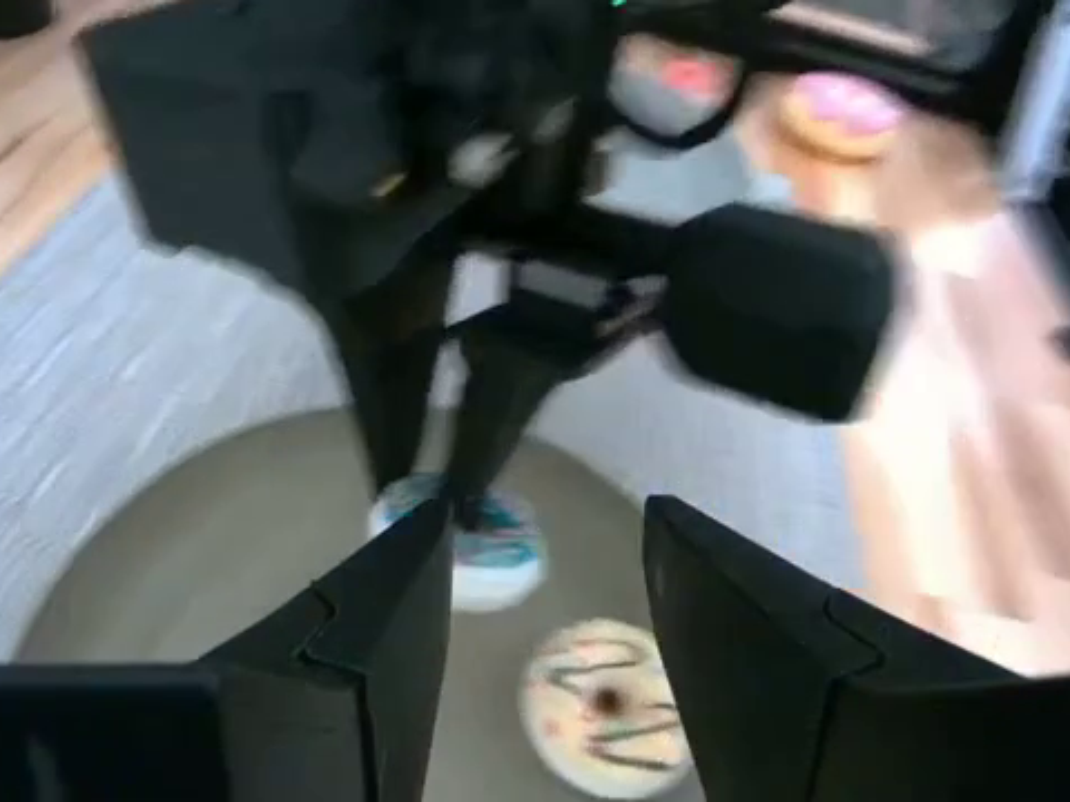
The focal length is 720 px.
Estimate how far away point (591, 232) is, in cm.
15.5
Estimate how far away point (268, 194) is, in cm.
10.0
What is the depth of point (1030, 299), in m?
0.43
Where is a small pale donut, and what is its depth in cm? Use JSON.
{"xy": [843, 112], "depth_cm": 50.9}
